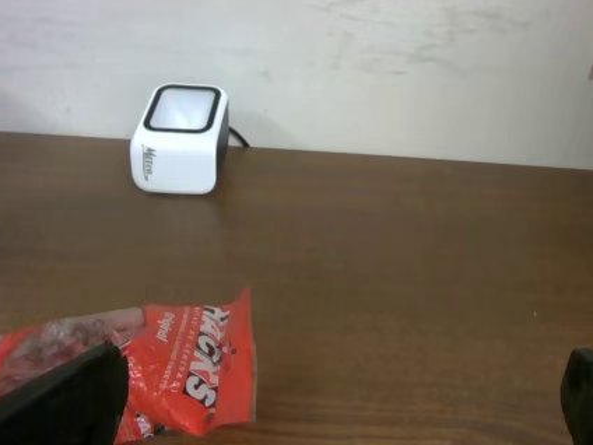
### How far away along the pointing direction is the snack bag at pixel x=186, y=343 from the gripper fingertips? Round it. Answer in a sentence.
In the gripper's forward direction, the gap from the tips to the snack bag at pixel x=186, y=343 measures 6 inches.

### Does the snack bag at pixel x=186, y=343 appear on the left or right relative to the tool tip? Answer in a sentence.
Horizontally, the snack bag at pixel x=186, y=343 is offset from the gripper to the left.

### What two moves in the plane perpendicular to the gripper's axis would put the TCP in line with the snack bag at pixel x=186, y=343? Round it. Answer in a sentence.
To center the snack bag at pixel x=186, y=343 on the tool axis, the gripper moves 4 inches left and 5 inches down.

